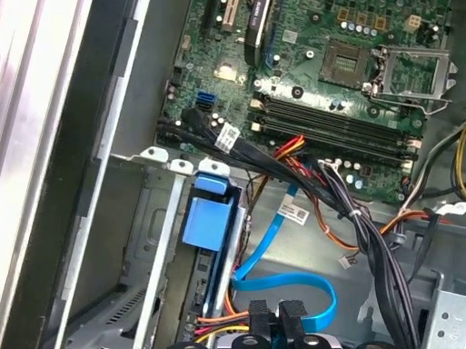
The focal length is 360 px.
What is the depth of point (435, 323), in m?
0.19
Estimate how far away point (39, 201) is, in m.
0.18
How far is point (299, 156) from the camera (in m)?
0.30
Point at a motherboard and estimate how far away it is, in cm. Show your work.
Position in the image: (292, 40)
Endpoints: (187, 18), (448, 89)
Size in pixels = √((448 − 187)² + (89 − 18)²) = 270 px
Actual size ≈ 24.9 cm
Distance = focal length × actual size ÷ size in pixels = 360 × 24.9 ÷ 270 = 33.2 cm
